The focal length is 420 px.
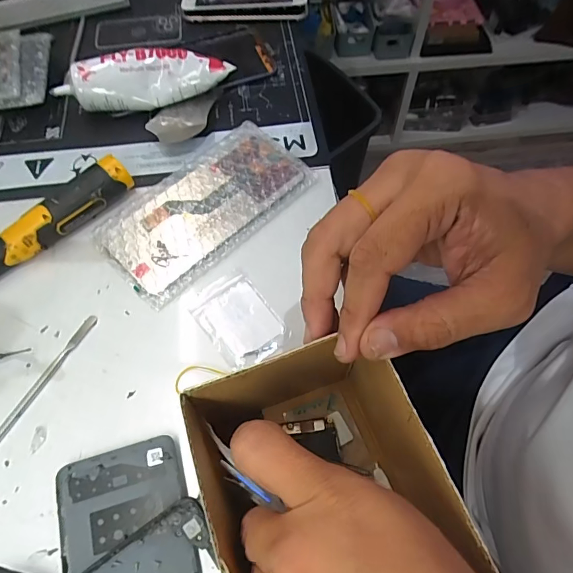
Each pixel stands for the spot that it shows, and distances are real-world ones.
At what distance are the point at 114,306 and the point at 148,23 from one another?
0.35m

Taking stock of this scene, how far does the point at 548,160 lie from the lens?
1.48 metres

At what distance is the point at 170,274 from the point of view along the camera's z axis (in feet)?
1.07

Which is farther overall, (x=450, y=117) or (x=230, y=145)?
(x=450, y=117)

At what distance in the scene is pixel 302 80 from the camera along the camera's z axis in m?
0.44

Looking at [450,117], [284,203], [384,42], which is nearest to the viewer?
[284,203]

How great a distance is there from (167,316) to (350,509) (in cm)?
21.0

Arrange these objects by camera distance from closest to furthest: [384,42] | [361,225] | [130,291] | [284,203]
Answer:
[361,225], [130,291], [284,203], [384,42]

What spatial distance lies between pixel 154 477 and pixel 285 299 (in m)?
0.15

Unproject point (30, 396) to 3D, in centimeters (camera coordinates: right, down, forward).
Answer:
(-17.4, 7.5, 28.8)

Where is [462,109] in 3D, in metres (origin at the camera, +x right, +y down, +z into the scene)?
(0.561, -0.563, 1.358)

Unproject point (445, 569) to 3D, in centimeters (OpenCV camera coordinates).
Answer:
(5.3, 9.4, 13.5)

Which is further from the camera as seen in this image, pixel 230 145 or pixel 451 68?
pixel 451 68

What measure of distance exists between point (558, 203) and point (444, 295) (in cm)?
8.4

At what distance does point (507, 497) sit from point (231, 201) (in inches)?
13.03

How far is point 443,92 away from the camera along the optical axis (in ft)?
4.80

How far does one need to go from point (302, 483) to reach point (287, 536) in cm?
1.8

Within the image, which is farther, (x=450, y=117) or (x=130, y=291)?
(x=450, y=117)

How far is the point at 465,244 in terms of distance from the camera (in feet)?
0.60

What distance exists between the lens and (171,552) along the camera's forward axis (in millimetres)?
238

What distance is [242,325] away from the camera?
306 mm

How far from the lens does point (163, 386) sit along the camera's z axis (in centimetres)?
28.8

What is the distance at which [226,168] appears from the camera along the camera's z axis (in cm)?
36.6
